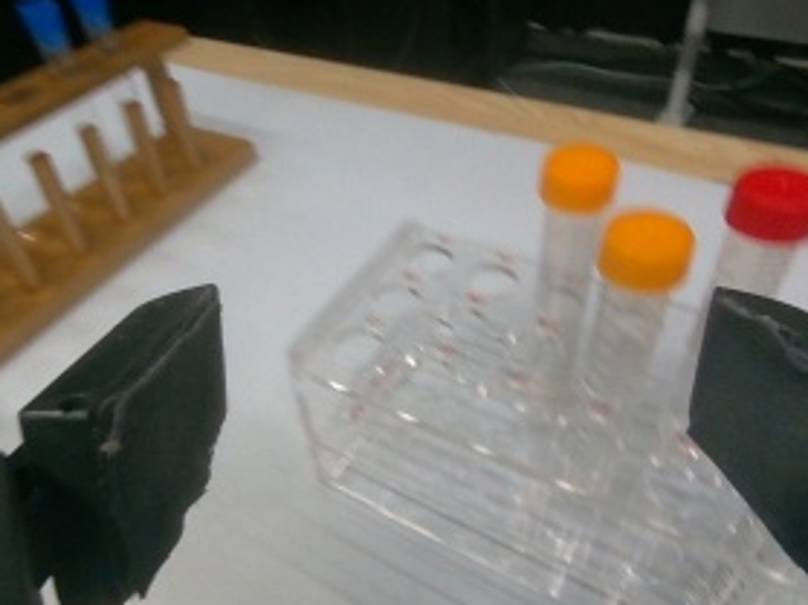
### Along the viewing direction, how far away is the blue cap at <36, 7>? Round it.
30 cm

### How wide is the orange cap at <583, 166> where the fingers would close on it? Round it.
2 cm

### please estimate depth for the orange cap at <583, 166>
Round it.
17 cm

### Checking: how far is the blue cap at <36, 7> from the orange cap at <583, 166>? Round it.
28 cm

